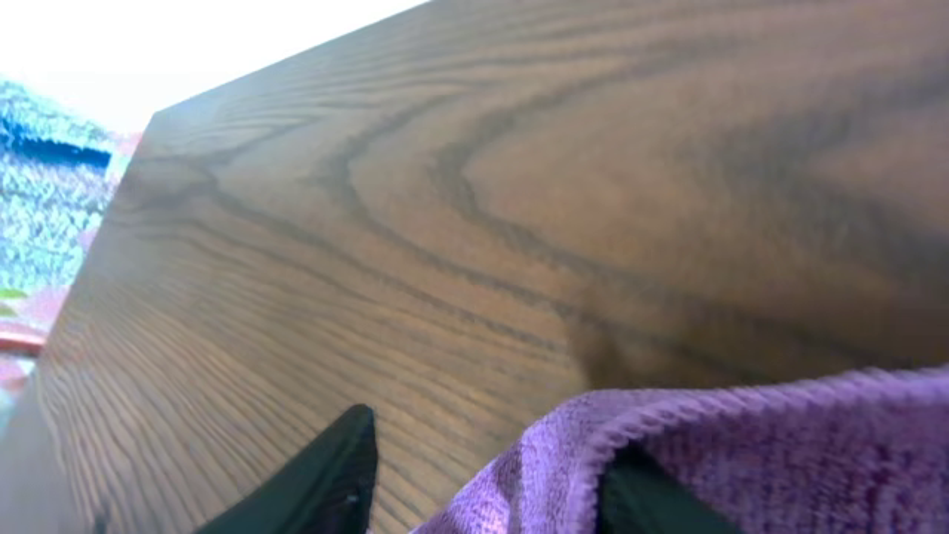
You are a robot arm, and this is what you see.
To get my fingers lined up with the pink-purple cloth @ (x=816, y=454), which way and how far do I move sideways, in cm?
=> 6.3 to the right
